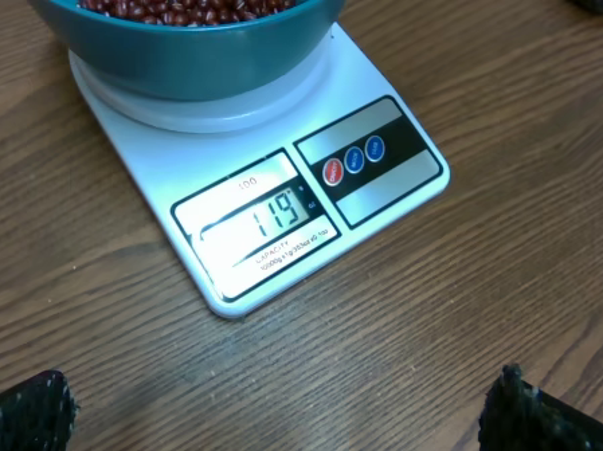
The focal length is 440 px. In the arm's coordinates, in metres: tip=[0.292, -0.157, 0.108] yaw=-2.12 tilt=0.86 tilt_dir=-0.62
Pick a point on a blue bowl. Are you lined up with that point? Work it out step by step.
Blue bowl: pixel (169, 62)
Spot straight below the gripper: (260, 411)
Gap right in the picture ≈ -0.042 m
Gap up in the picture ≈ 0.121 m
Picture right, in the arm's axes = (cos(yaw), sin(yaw)) = (cos(-2.12), sin(-2.12)) = (-0.522, -0.853)
Picture up, in the arm's axes = (-sin(yaw), cos(yaw)) = (0.853, -0.522)
Move = gap right × picture right + gap up × picture up = -0.042 × (-0.522, -0.853) + 0.121 × (0.853, -0.522) = (0.125, -0.027) m
New position = tip + move = (0.292, -0.157) + (0.125, -0.027) = (0.417, -0.184) m
Distance to move = √(0.125² + (-0.027)²) = 0.128 m
Lined up (within 0.02 m)? 0.128 ≥ 0.02, so no
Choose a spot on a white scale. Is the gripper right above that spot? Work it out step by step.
White scale: pixel (280, 169)
Spot straight below the gripper: (260, 411)
Gap right in the picture ≈ 0.005 m
Gap up in the picture ≈ 0.117 m
Picture right, in the arm's axes = (cos(yaw), sin(yaw)) = (cos(-2.12), sin(-2.12)) = (-0.522, -0.853)
Picture up, in the arm's axes = (-sin(yaw), cos(yaw)) = (0.853, -0.522)
Move = gap right × picture right + gap up × picture up = 0.005 × (-0.522, -0.853) + 0.117 × (0.853, -0.522) = (0.097, -0.065) m
New position = tip + move = (0.292, -0.157) + (0.097, -0.065) = (0.389, -0.222) m
Distance to move = √(0.097² + (-0.065)²) = 0.117 m
Lined up (within 0.02 m)? 0.117 ≥ 0.02, so no
